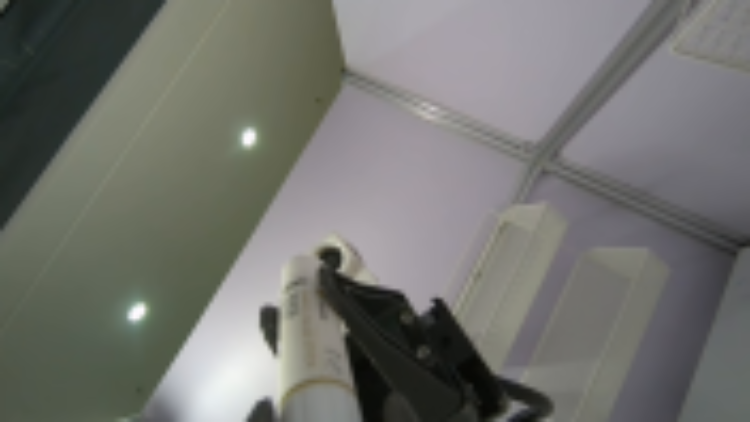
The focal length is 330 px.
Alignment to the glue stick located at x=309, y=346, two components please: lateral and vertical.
6 millimeters left, then 8 millimeters up

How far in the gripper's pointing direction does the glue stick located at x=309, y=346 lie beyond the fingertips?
16 millimeters

